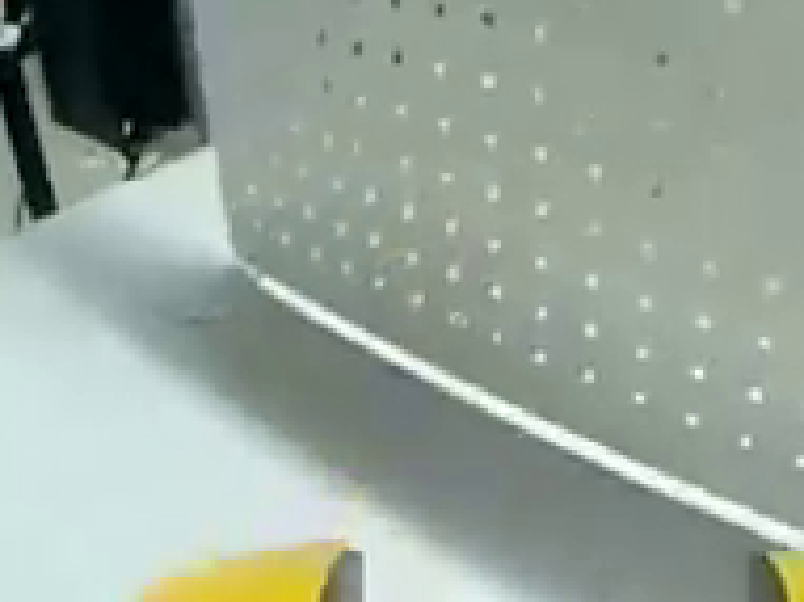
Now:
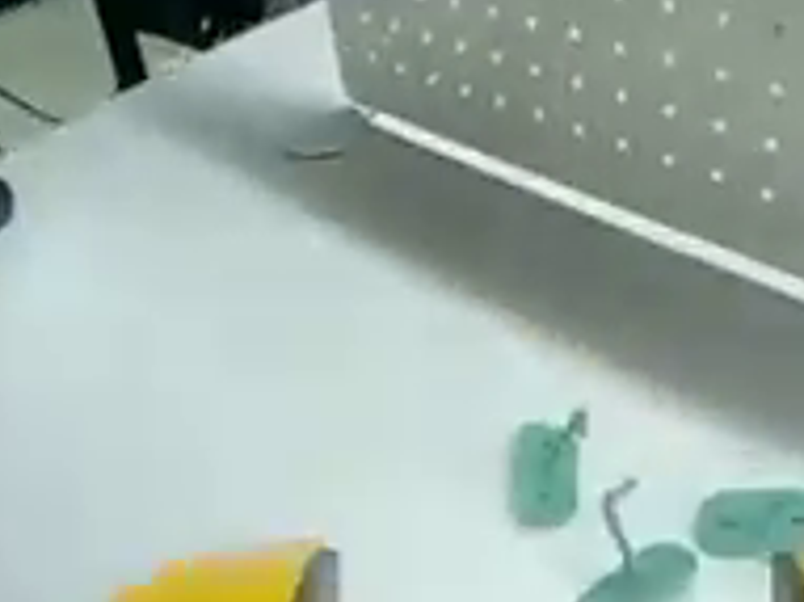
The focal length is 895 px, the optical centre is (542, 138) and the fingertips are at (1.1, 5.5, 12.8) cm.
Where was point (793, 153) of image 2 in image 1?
[666, 344]
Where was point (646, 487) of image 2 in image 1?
out of view
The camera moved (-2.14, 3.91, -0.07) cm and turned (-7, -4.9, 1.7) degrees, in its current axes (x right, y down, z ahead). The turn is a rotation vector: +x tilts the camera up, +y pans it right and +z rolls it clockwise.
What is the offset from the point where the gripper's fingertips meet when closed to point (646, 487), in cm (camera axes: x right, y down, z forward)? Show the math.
Same point in image 1: out of view, so can't triangulate
Depth by eye ≈ 31.3 cm
Right of the camera ≈ 3.9 cm
Down from the camera ≈ 13.0 cm
From the fingertips = (right, down, depth) - fingertips = (3.9, 13.0, 31.3) - (1.1, 5.5, 12.8) = (2.8, 7.5, 18.5) cm
Between the fingers? no
